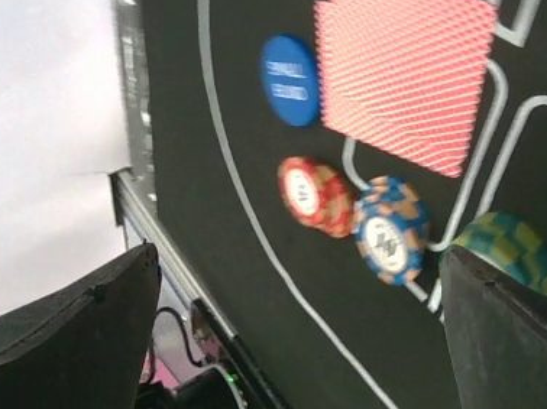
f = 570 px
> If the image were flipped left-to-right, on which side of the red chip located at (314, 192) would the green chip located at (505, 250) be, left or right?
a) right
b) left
b
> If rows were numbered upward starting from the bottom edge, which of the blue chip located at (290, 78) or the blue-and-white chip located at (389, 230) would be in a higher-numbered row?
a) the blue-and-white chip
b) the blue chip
b
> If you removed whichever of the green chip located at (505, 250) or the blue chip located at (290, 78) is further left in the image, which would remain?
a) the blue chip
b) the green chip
b
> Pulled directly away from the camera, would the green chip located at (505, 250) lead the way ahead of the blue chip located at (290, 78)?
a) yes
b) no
b
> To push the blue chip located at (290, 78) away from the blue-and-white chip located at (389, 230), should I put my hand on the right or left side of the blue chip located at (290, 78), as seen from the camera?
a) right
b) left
a
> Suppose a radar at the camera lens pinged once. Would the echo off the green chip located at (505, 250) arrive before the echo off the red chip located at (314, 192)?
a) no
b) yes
b
